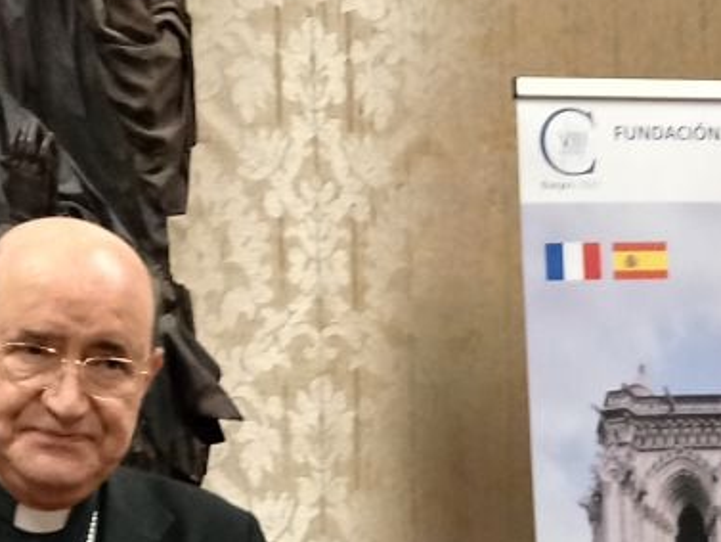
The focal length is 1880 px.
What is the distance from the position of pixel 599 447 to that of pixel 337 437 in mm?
497

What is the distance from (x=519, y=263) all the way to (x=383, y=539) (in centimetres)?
54

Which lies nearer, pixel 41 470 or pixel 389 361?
pixel 41 470

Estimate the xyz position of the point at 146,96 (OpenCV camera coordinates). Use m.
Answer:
(-0.30, -0.24, 2.68)

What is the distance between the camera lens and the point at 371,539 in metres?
3.09

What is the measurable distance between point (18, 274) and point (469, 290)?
164 cm

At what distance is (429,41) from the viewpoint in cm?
324

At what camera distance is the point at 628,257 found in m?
2.83

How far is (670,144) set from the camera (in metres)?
2.86

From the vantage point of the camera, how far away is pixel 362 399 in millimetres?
3123

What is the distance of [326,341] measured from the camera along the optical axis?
312 centimetres

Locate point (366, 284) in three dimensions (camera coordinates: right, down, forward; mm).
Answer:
(9, 23, 3155)

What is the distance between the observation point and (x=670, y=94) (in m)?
2.86

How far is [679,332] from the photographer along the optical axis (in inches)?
112

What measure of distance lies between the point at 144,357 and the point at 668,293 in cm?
134

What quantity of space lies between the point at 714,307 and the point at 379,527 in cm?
66

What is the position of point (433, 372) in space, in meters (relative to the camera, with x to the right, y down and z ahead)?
(0.12, 0.17, 3.17)

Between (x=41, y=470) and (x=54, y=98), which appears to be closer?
(x=41, y=470)

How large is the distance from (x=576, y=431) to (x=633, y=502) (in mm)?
133

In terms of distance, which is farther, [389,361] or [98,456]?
[389,361]

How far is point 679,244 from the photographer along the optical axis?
9.36ft
